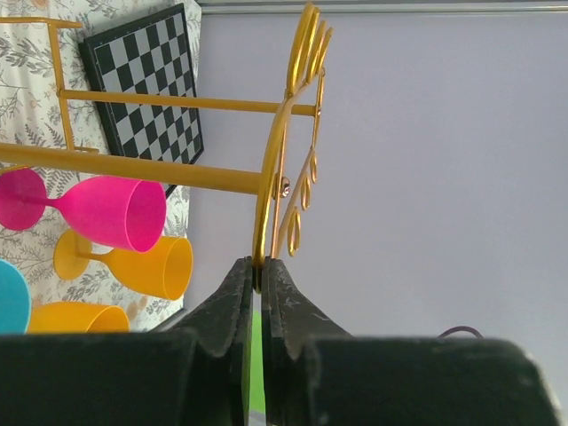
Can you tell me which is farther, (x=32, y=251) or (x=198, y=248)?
(x=198, y=248)

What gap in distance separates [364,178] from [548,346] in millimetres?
526

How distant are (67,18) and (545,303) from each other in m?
0.996

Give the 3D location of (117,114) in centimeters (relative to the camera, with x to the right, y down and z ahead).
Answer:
(-25.2, -14.8, 56.5)

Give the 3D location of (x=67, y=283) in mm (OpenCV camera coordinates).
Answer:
(-307, 100, 521)

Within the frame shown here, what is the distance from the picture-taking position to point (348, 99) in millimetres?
846

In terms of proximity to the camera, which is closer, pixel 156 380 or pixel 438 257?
pixel 156 380

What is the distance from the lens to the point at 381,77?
32.68 inches

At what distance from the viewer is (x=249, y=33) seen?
870mm

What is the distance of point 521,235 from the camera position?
811 mm

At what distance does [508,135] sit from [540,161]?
8.1 cm

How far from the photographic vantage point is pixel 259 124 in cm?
88.8

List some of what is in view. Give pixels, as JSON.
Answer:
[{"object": "gold wire", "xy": [273, 178]}]

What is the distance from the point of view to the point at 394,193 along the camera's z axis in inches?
33.38

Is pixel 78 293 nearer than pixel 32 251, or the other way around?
pixel 32 251

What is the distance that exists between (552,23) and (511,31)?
0.235 feet

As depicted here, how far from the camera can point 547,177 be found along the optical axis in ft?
2.600

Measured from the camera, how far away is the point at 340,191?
868 millimetres
